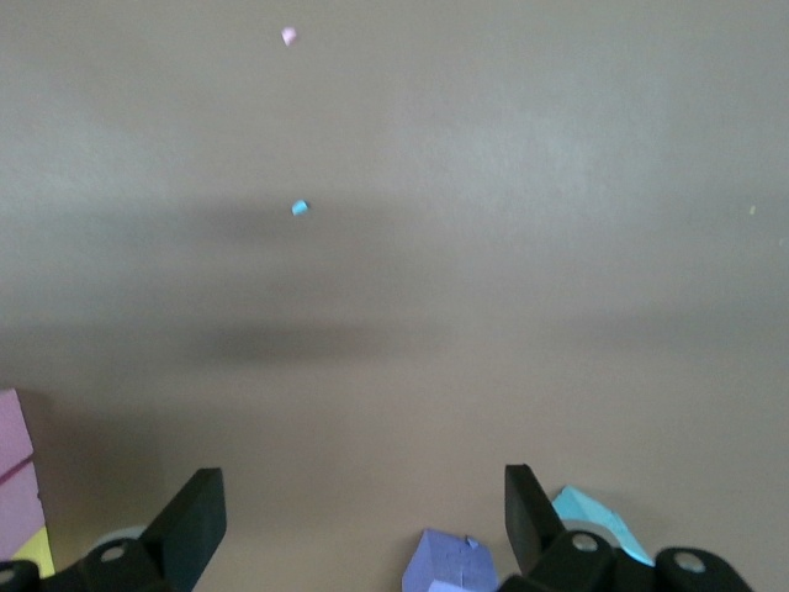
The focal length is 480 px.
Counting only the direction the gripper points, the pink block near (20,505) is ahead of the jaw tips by twenty-two centimetres.
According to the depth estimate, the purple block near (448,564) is thirty-nine centimetres from the camera.
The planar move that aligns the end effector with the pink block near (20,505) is thirty centimetres left and fourteen centimetres down.
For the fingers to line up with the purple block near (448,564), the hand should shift five centimetres right.
